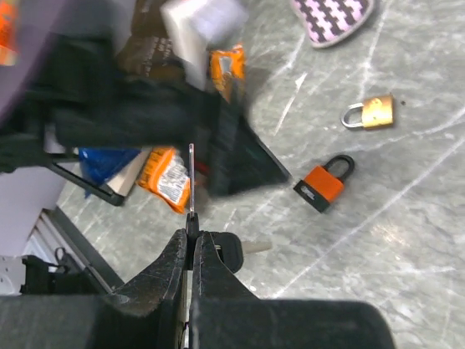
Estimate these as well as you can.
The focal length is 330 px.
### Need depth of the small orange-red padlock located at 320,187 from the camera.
Depth: 38.4 centimeters.

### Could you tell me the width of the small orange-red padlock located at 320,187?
Somewhere near 4.1 centimeters.

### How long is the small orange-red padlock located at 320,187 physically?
It comes to about 7.5 centimeters.

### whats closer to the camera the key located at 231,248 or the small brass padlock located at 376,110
I'd say the key.

